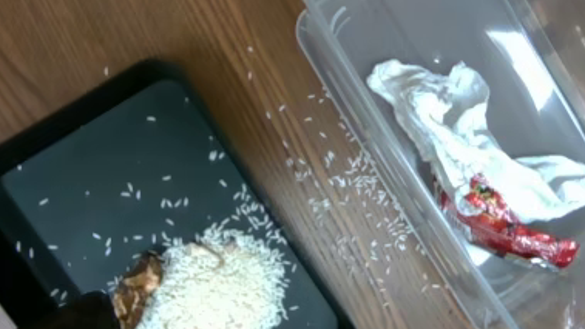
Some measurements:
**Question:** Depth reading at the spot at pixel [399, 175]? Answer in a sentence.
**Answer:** I'd estimate 41.0 centimetres.

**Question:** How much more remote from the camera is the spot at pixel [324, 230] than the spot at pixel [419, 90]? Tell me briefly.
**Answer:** 6.2 centimetres farther.

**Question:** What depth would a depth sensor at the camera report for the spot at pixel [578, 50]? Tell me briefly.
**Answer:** About 37.8 centimetres from the camera.

